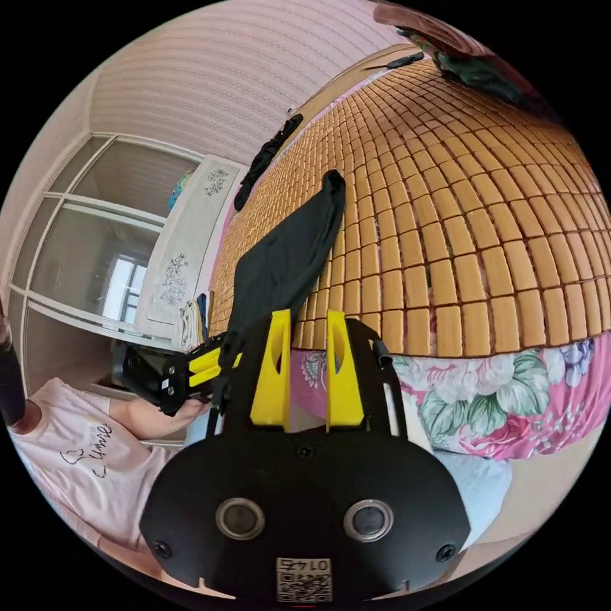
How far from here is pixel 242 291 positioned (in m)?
0.453

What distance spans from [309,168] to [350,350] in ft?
1.516

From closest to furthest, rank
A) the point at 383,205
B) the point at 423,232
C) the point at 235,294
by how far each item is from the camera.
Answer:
the point at 423,232 → the point at 383,205 → the point at 235,294

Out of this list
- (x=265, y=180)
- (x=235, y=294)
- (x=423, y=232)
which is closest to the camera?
(x=423, y=232)

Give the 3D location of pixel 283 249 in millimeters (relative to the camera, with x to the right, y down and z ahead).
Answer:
(-44, -121, 328)

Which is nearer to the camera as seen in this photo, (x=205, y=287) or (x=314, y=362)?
(x=314, y=362)

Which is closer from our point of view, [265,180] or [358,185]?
[358,185]

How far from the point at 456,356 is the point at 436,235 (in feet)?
0.328

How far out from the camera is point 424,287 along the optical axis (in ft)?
0.418

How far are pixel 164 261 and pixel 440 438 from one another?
5.032ft

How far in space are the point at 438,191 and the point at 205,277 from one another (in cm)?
138.2

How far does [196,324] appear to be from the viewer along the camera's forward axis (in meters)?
0.807

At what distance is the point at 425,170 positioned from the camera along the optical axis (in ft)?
0.429

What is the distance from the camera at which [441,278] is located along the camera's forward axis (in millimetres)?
116

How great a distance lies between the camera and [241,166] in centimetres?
139.1

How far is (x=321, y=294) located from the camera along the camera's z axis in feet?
0.738

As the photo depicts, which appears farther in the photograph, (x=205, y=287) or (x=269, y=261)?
(x=205, y=287)

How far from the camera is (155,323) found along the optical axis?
959 mm

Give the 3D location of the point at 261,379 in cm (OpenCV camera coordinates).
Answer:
(-1.9, 2.8, 7.2)

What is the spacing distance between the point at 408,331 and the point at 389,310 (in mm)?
27

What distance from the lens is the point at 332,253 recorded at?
223 mm

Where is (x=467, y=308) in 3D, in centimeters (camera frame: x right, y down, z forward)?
(11.5, -0.3, 9.7)

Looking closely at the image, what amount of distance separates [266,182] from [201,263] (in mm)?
829
